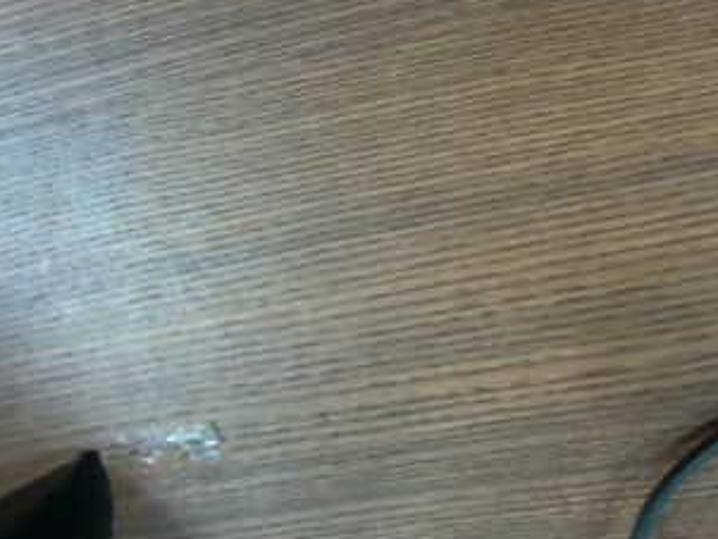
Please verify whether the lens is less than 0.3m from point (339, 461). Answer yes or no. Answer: yes
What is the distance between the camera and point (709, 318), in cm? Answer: about 18.4cm
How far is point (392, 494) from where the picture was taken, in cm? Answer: about 20.8cm
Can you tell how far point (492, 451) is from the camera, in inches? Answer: about 7.9in
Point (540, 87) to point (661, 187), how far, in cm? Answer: about 4.0cm
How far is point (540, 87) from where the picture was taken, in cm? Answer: about 19.2cm
